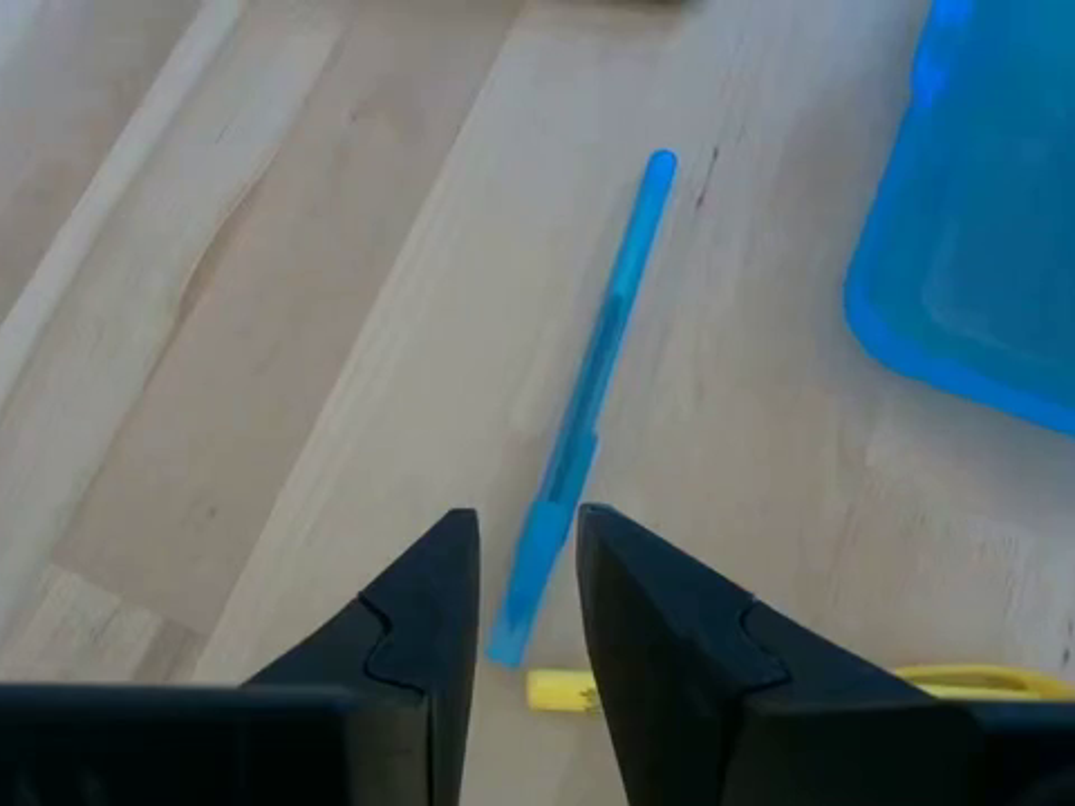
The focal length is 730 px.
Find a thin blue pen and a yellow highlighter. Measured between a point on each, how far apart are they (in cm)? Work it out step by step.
Thin blue pen: at (567, 473), depth ≈ 19.3 cm
Yellow highlighter: at (561, 690), depth ≈ 17.6 cm
Gap across the image ≈ 5.2 cm
Depth gap = 19.3 - 17.6 = 1.7 cm
Distance = √(gap across the image² + depth gap²) = √(5.2² + 1.7²) = 5.5 cm
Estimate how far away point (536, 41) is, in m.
0.23
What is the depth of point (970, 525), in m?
0.19
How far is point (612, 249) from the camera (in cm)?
21.1
